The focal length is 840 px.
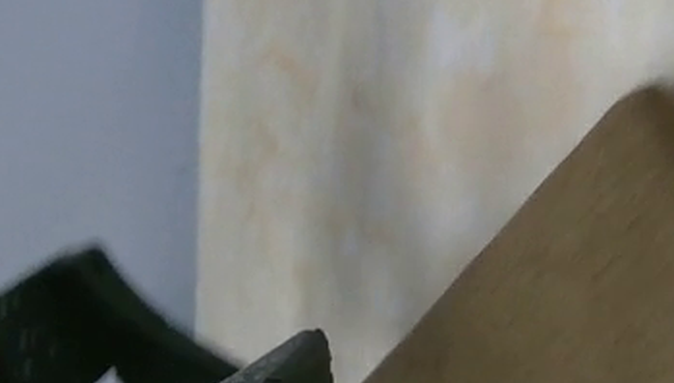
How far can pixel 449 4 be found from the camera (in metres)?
0.305

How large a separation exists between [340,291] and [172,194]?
32.0 centimetres

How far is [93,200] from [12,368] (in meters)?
0.383

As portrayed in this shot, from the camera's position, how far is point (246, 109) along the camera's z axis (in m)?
0.535

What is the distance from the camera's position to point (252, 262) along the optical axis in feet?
1.825

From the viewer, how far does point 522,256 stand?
0.254 m

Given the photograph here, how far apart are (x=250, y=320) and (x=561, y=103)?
1.187ft

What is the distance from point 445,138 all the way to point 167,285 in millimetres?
478

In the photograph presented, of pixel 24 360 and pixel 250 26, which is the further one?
pixel 250 26

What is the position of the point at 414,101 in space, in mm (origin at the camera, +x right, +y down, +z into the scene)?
(32, -36, 336)

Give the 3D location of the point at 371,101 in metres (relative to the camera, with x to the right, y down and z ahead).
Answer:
(0.016, -0.039, 0.371)

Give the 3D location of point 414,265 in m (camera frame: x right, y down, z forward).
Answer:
(0.033, 0.031, 0.348)

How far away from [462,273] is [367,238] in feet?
0.337

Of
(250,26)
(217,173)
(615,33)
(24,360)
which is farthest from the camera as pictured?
(217,173)

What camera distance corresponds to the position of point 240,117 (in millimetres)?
547

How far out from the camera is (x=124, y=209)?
706 mm

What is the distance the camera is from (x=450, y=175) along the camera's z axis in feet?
1.030

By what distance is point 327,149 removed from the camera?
422 mm

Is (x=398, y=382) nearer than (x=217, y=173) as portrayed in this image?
Yes

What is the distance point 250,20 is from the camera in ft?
1.663

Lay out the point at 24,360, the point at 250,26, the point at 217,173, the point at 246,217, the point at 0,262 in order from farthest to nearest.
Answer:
the point at 0,262 → the point at 217,173 → the point at 246,217 → the point at 250,26 → the point at 24,360

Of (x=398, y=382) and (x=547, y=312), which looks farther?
(x=398, y=382)

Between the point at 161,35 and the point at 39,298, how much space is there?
344 mm
